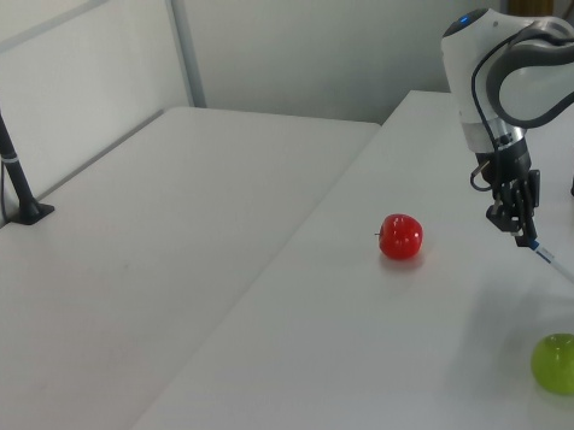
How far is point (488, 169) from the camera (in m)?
1.066
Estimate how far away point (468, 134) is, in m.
1.044
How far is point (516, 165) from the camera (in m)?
1.055
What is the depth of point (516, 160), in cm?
105.1
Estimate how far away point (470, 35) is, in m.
0.954
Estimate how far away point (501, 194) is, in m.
1.078
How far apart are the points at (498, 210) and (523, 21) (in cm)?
26.3
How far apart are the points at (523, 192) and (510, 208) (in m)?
0.034
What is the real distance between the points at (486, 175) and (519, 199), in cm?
6.4
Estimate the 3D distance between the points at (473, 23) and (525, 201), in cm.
29.2
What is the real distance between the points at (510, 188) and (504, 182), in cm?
2.4
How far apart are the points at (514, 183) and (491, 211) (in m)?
0.057
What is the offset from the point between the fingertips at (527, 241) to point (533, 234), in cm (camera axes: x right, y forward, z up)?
0.9, -0.4, 1.1
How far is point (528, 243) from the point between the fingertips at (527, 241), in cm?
1.9
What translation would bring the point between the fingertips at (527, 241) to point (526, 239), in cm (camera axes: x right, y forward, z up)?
-0.7, -2.3, 0.2
